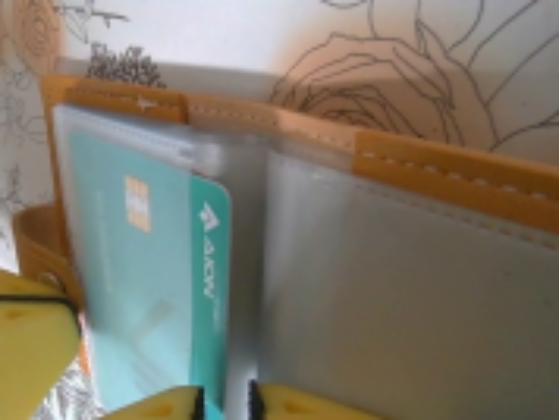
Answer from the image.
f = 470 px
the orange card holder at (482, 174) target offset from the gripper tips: 0.03 metres to the right, 0.05 metres up and 0.01 metres back
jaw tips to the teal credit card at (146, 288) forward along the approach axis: 0.02 metres
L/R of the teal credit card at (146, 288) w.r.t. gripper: left
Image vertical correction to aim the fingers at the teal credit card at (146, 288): up
